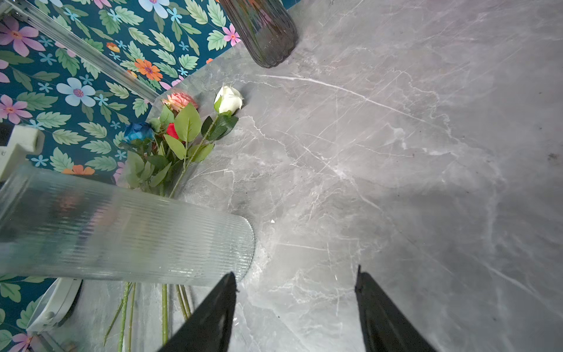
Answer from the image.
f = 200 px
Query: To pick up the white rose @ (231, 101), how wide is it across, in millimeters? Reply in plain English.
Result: The white rose @ (231, 101) has a width of 49 mm.
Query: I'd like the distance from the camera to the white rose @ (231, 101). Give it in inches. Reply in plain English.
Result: The white rose @ (231, 101) appears at a camera distance of 14.9 in.
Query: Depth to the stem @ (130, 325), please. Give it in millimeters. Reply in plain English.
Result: The range from the camera to the stem @ (130, 325) is 316 mm.
